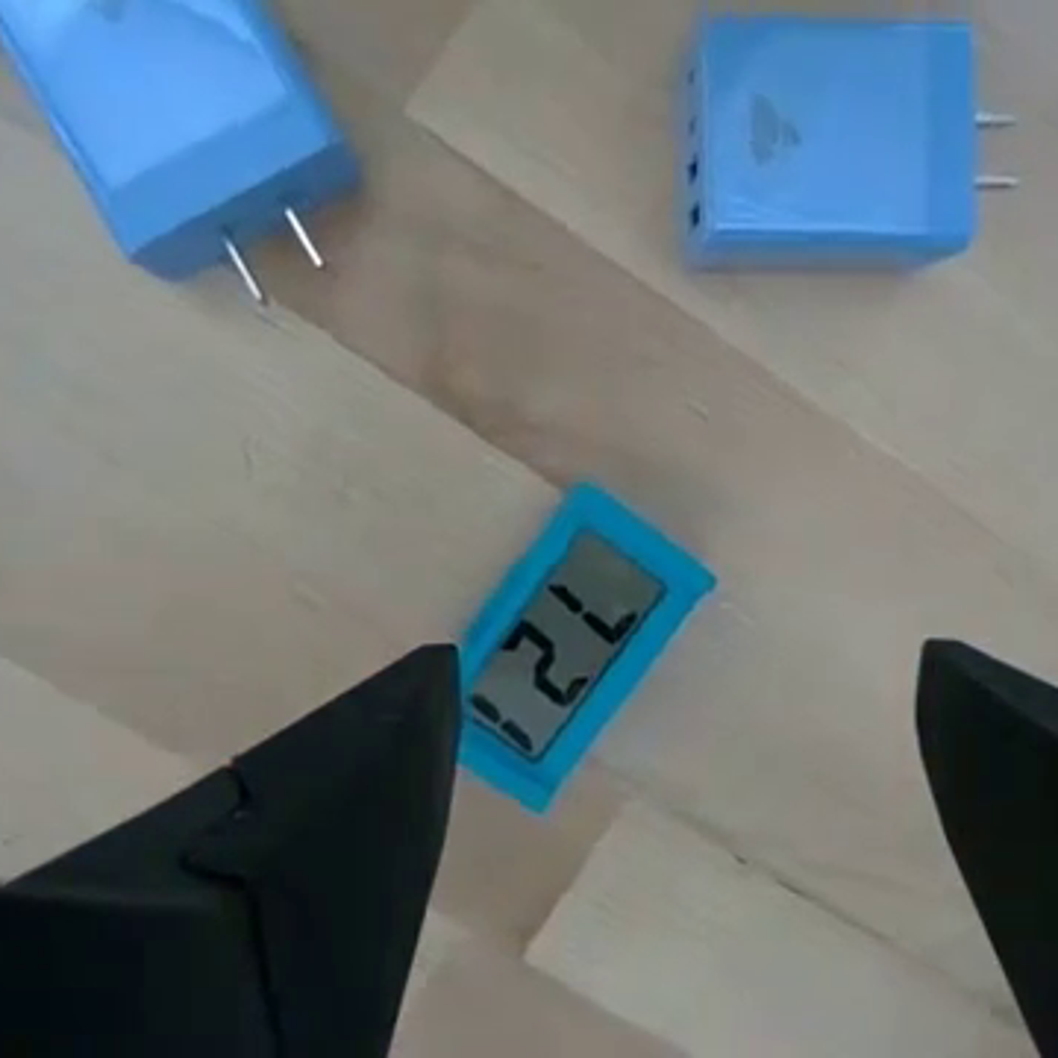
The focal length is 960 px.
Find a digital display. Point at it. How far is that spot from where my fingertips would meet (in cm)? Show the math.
Where the fingertips would meet: at (701, 686), depth ≈ 10.9 cm
Digital display: at (577, 639), depth ≈ 19.9 cm
Ahead = object depth − fingertip depth = 19.9 − 10.9 = 9.0 cm
Right of the fingertips ≈ -1.7 cm
Down from the fingertips ≈ 0.6 cm
Straight-line distance = √(ahead² + right² + down²) = √(9.0² + (-1.7)² + 0.6²) = 9.2 cm
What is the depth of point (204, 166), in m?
0.17
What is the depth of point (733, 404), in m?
0.21
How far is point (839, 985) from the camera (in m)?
0.23
